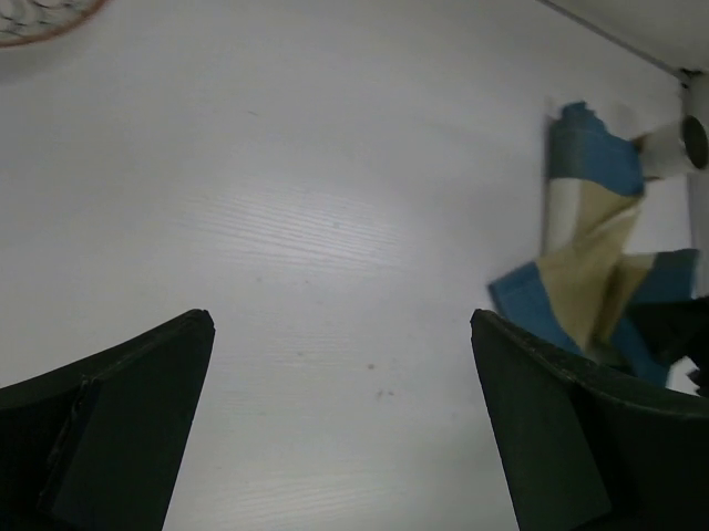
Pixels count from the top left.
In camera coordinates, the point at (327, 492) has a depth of 36.8cm.
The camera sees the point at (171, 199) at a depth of 33.7cm.
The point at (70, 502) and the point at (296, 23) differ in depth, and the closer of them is the point at (70, 502).
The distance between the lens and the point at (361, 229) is 40.5cm.
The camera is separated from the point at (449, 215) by 45.0cm.
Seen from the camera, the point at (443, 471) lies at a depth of 42.1cm.
